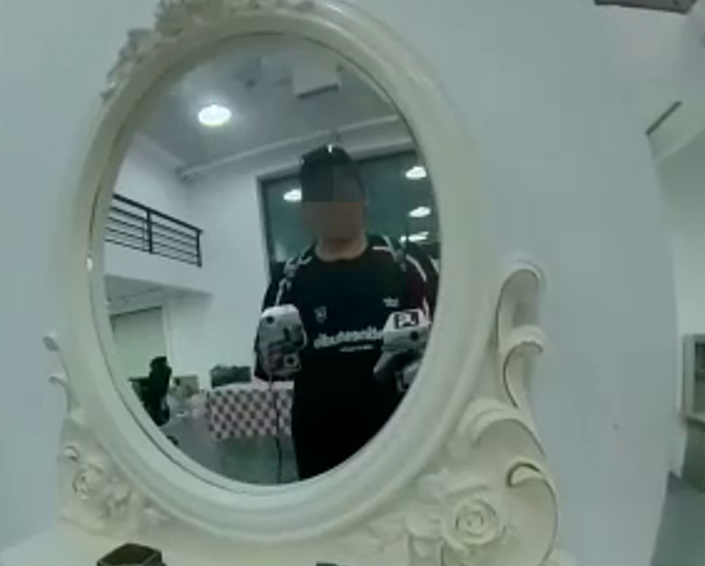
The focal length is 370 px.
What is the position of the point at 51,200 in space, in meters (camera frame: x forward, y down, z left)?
(0.452, -0.150, 0.426)

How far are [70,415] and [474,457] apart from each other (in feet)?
1.704

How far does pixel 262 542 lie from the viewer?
34.2cm

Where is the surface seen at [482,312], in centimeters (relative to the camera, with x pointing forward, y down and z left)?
(34.0, 2.3, -11.4)

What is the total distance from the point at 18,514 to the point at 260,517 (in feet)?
1.783

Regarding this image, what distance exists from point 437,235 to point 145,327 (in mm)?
374

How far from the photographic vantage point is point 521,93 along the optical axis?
1.272 feet

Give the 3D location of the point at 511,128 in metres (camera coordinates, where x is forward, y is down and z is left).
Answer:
(0.381, -0.153, -0.158)

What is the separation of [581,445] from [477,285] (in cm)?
18.3

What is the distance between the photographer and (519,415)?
0.329 meters

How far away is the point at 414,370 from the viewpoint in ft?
1.193

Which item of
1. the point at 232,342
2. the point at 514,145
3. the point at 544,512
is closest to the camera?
the point at 544,512

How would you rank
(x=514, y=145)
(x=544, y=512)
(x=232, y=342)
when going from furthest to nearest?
(x=232, y=342)
(x=514, y=145)
(x=544, y=512)

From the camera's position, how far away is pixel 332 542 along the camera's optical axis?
341mm

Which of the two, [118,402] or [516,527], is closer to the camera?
[516,527]

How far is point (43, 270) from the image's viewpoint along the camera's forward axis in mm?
444

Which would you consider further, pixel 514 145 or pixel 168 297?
pixel 168 297

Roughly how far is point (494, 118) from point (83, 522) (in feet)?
2.403

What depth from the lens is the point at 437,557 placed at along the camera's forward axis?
0.317 m

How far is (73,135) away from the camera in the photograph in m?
0.454

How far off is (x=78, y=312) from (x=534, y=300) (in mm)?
546

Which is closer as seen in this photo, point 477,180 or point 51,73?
point 477,180

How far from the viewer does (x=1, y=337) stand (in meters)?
0.462
